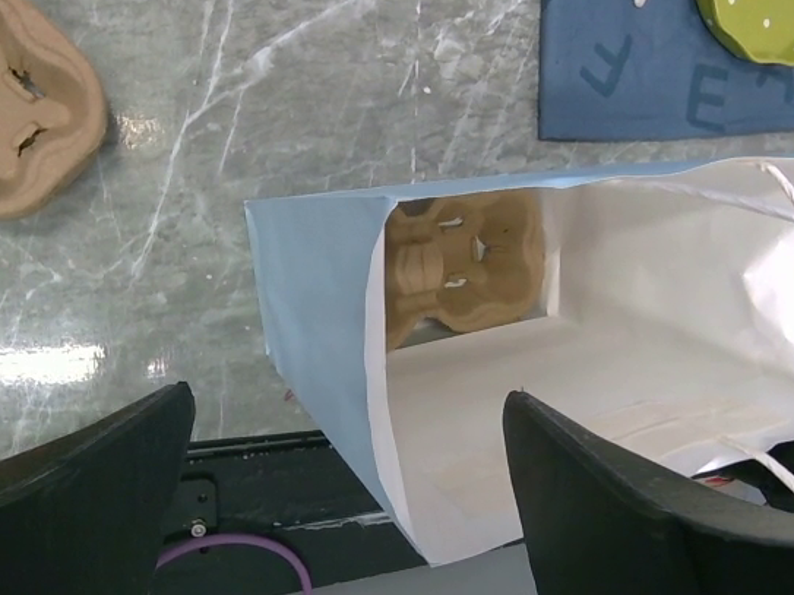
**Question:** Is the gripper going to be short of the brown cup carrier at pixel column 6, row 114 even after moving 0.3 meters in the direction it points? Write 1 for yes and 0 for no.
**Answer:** 0

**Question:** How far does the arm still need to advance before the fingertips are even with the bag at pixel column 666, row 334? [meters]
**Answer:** 0.123 meters.

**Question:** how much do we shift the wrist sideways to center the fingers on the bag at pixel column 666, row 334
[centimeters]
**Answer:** 17.1 centimeters right.

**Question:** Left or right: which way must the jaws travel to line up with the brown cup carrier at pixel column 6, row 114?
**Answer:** Left.

